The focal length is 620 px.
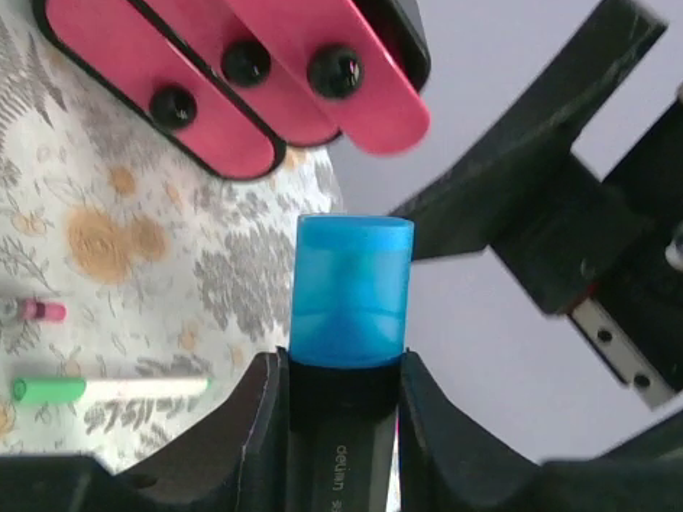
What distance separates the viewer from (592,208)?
0.216 meters

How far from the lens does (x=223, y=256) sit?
17.77 inches

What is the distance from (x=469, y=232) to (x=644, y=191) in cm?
6.1

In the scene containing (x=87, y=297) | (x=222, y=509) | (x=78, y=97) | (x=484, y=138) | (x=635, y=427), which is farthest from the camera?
(x=635, y=427)

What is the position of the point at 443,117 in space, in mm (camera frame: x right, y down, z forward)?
(119, -160, 729)

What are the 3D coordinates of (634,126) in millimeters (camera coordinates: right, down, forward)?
(304, -134, 643)

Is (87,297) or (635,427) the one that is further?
(635,427)

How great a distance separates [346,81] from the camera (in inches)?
12.58

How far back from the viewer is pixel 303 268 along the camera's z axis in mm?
135

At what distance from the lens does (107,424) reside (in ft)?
1.010

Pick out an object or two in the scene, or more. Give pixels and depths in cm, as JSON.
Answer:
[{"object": "highlighter", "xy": [350, 289], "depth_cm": 13.3}]

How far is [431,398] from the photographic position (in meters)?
0.107

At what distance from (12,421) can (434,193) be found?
0.674ft

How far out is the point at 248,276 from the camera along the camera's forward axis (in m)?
0.469

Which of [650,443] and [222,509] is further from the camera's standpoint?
[650,443]

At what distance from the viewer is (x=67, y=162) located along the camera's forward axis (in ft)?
1.158

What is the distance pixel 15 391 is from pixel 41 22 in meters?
0.219

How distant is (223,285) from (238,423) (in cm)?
34.9
